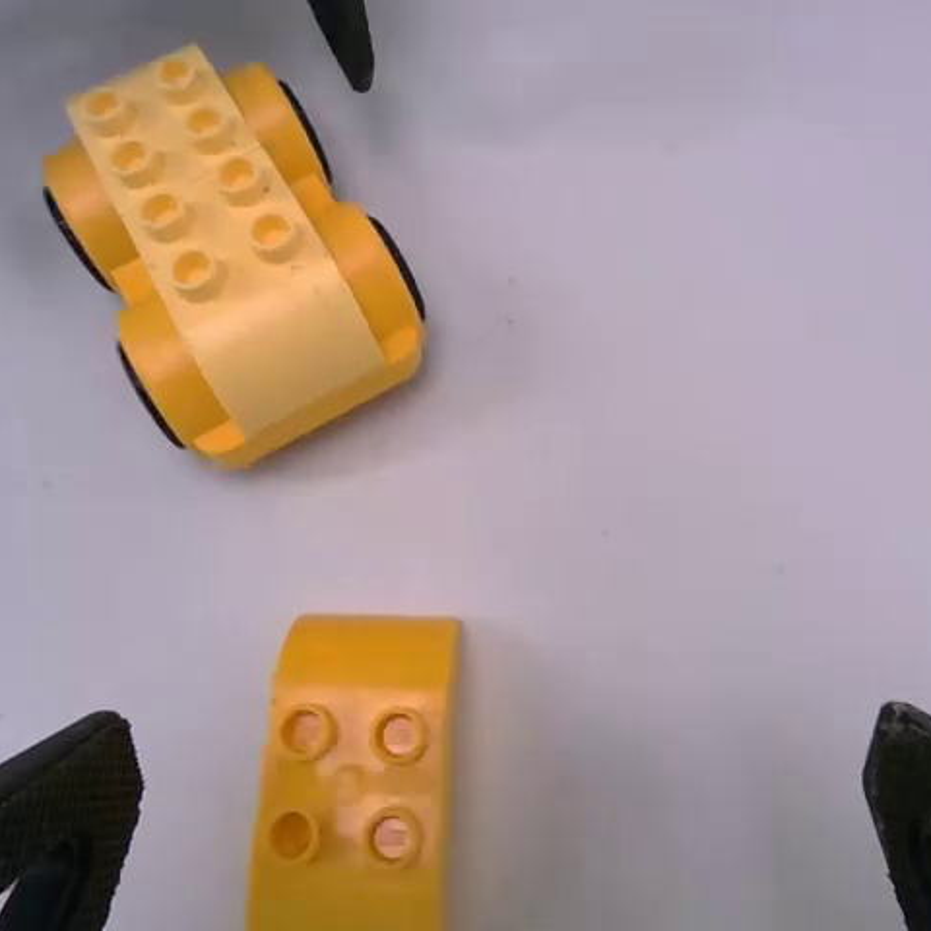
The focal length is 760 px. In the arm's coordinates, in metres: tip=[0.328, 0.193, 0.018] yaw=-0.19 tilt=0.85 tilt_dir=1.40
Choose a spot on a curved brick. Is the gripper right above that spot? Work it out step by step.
Curved brick: pixel (359, 778)
Where the gripper would land: (507, 767)
Offset right in the image ≈ -0.024 m
Offset up in the image ≈ -0.003 m
Image right, in the arm's axes = (cos(yaw), sin(yaw)) = (cos(-0.19), sin(-0.19)) = (0.982, -0.189)
Image up, in the arm's axes = (-sin(yaw), cos(yaw)) = (0.189, 0.982)
Move = offset right × image right + offset up × image up = -0.024 × (0.982, -0.189) + (-0.003) × (0.189, 0.982) = (-0.024, 0.002) m
New position = tip + move = (0.328, 0.193) + (-0.024, 0.002) = (0.304, 0.195) m
Length of the move = √((-0.024)² + 0.002²) = 0.024 m
Lined up (within 0.02 m)? 0.024 ≥ 0.02, so no
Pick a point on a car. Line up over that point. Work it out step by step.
Car: pixel (231, 262)
Where the gripper would land: (507, 767)
Offset right in the image ≈ -0.052 m
Offset up in the image ≈ 0.089 m
Image right, in the arm's axes = (cos(yaw), sin(yaw)) = (cos(-0.19), sin(-0.19)) = (0.982, -0.189)
Image up, in the arm's axes = (-sin(yaw), cos(yaw)) = (0.189, 0.982)
Move = offset right × image right + offset up × image up = -0.052 × (0.982, -0.189) + 0.089 × (0.189, 0.982) = (-0.034, 0.097) m
New position = tip + move = (0.328, 0.193) + (-0.034, 0.097) = (0.294, 0.290) m
Length of the move = √((-0.034)² + 0.097²) = 0.103 m
Lined up before moving (within 0.02 m)? 0.103 ≥ 0.02, so no
